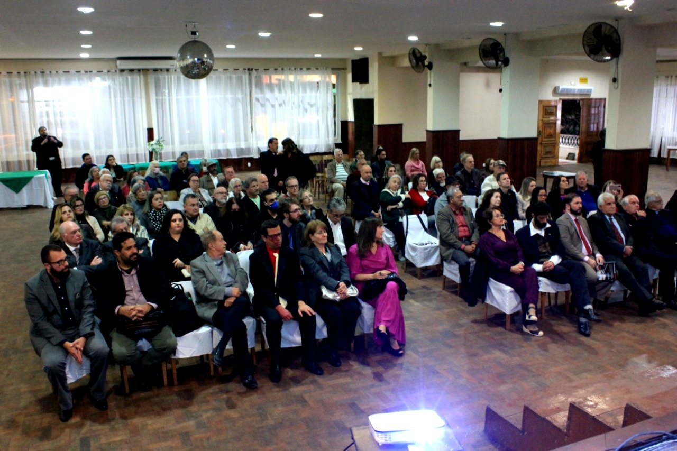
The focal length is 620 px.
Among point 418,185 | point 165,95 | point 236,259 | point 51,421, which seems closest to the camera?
point 51,421

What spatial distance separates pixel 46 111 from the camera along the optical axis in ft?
49.5

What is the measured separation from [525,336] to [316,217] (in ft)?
7.89

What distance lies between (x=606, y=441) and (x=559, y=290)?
12.7 ft

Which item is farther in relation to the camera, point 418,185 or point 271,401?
point 418,185

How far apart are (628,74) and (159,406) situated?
310 inches

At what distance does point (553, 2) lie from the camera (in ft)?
22.9

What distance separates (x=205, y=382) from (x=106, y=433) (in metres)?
0.86

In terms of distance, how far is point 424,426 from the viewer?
109 inches

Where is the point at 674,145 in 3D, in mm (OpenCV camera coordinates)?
(9645, -2292, 17703)

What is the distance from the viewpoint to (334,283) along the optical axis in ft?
16.1

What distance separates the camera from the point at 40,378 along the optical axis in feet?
15.5

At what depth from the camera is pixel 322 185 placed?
13281 millimetres

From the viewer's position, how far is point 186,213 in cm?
608

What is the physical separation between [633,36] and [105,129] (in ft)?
40.1

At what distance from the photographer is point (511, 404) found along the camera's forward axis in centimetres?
407

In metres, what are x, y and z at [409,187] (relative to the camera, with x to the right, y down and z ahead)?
(1.05, -0.56, 9.09)

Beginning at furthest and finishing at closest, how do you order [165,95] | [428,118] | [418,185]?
[165,95] → [428,118] → [418,185]

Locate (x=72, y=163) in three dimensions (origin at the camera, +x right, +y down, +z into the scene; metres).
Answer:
(-6.59, -1.55, 15.27)

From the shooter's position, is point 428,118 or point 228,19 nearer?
point 228,19

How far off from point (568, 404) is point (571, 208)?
3.06m

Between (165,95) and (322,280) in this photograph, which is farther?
(165,95)

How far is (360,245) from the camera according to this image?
17.2 ft
